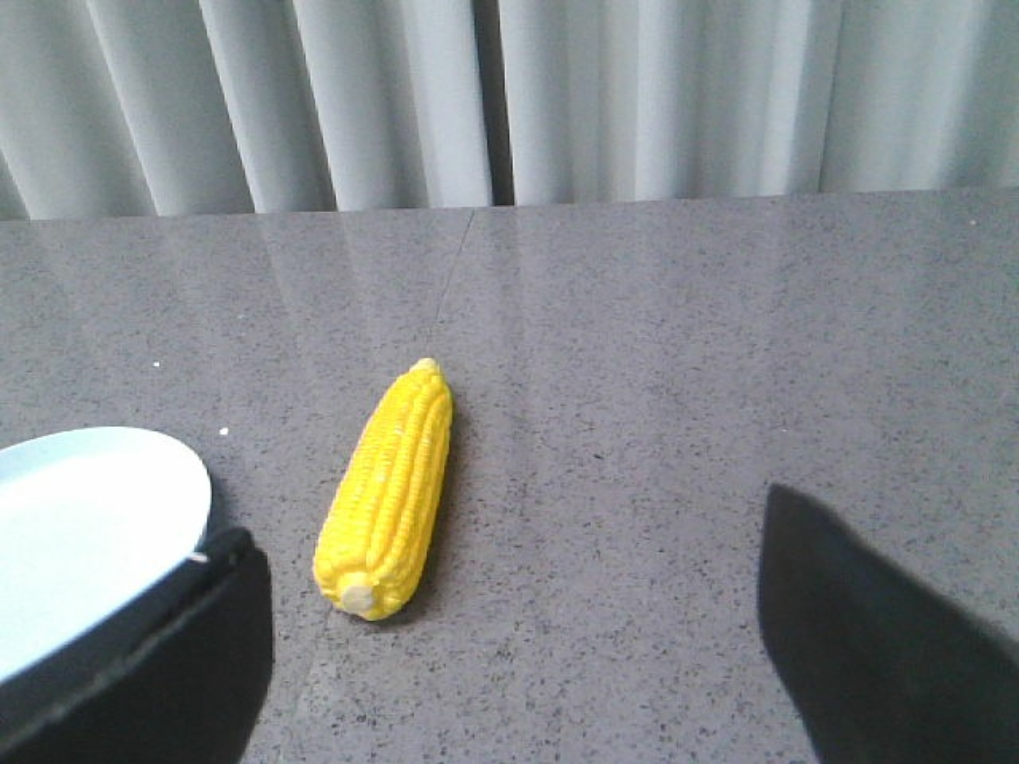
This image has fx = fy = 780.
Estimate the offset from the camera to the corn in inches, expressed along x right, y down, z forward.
(-2.2, 2.9, 13.6)
